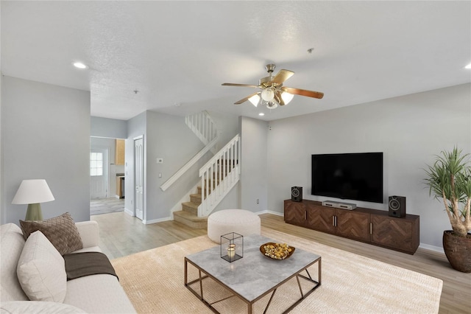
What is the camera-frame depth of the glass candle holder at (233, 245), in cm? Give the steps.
Opposite edges: (231, 232), (231, 262)
Actual size parallel to the image plane ≈ 32.3 cm
Size in the image = 262 - 232 = 30 px
Focal length ≈ 220 px
Distance = focal length × actual size / size in the image = 220 × 32.3 / 30 = 236.9 cm
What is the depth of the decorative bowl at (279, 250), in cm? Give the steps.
Opposite edges: (259, 248), (293, 252)
Actual size parallel to the image plane ≈ 35.2 cm
Size in the image = √((293 - 259)² + (252 - 248)²) = 34 px
Distance = focal length × actual size / size in the image = 220 × 35.2 / 34 = 227.8 cm
